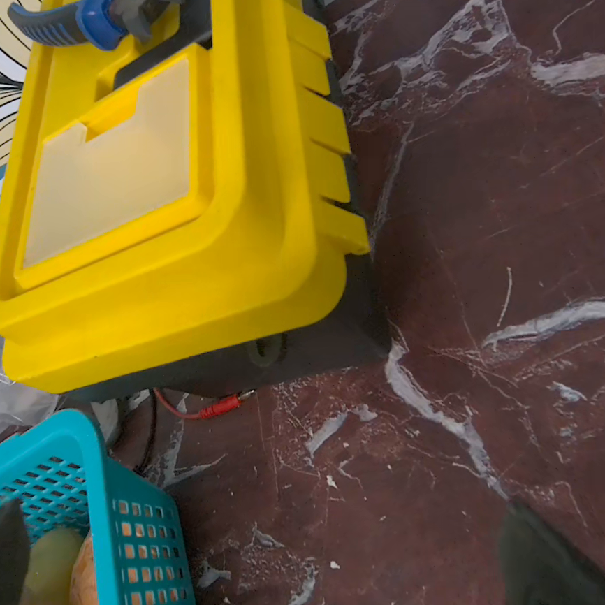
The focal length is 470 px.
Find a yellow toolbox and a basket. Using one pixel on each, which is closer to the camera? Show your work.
Yellow toolbox: at (179, 239), depth ≈ 16.3 cm
Basket: at (49, 469), depth ≈ 29.3 cm
Comparison: 16.3 < 29.3
Closer to the camera: yellow toolbox
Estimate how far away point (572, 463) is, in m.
0.230
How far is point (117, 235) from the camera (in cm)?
18.4
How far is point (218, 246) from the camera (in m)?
0.158
